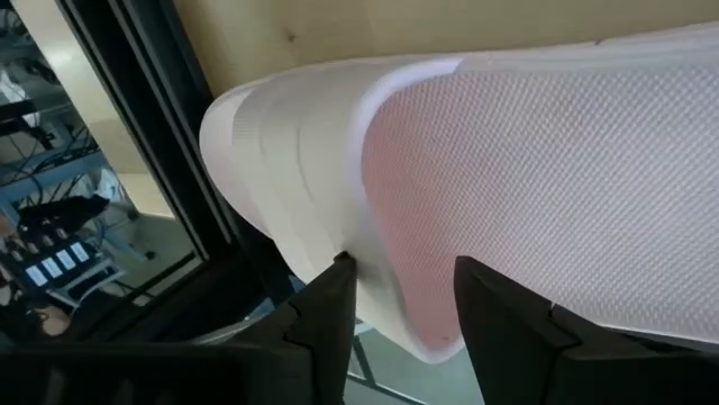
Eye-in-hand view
**Question:** Is the surface at 224,227 further back in the scene than the surface at 319,245? Yes or no?
**Answer:** Yes.

**Question:** Less than 100 millimetres from the camera: is that where the surface at 507,345 is? Yes or no?
**Answer:** Yes.

**Question:** Is the separation between the surface at 128,154 and the camera under 130 millimetres? Yes or no?
**Answer:** No.

**Question:** How far is the surface at 439,52 located from the surface at 128,154? A rough figure will do.
**Answer:** roughly 276 millimetres

**Question:** Say the depth of the surface at 330,352. A rough figure will do.
**Answer:** 79 millimetres from the camera.

**Question:** Camera-to-surface at 439,52 range? A rough figure will do.
**Answer:** Around 124 millimetres.

